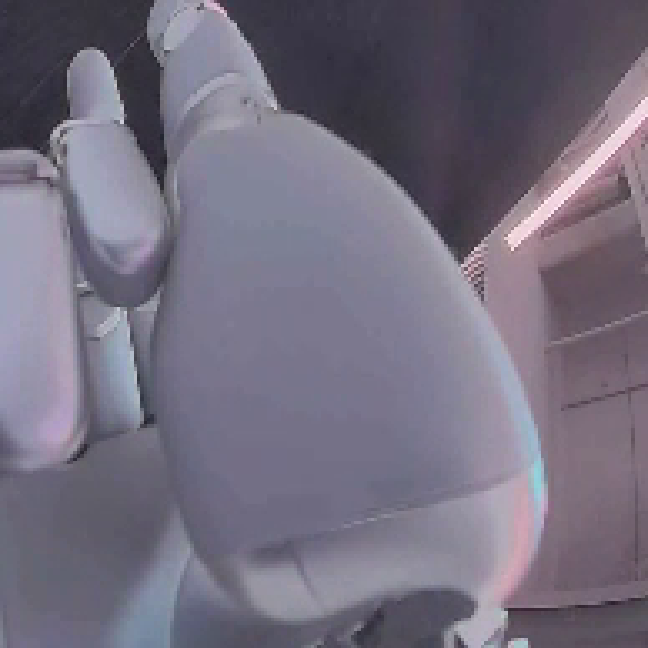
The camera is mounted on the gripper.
i need the depth for the point at [572, 225]
I'd say 2.70 metres.
Give me the range from the camera to the point at [529, 349].
Estimated at 2.48 metres.
Checking: how far is the point at [569, 58] from my camera right now?
I'd say 0.89 metres.
